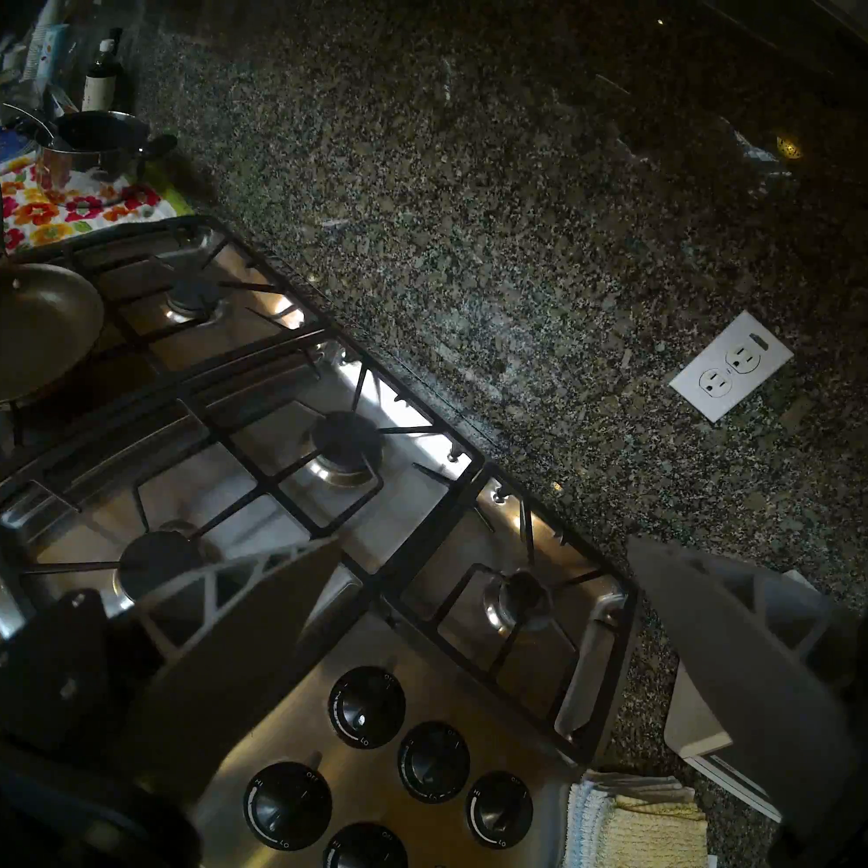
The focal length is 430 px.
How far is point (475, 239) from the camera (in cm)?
51.0
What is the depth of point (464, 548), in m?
0.491
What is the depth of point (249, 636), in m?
0.065
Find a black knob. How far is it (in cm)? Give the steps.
Position in the image: (365, 708)
Edge pixels: (367, 666), (367, 749)
Size in the image = 749 - 666 = 83 px
Actual size ~ 6.8 cm
Distance from the camera = focal length * actual size / size in the image = 430 * 6.8 / 83 = 35.2 cm
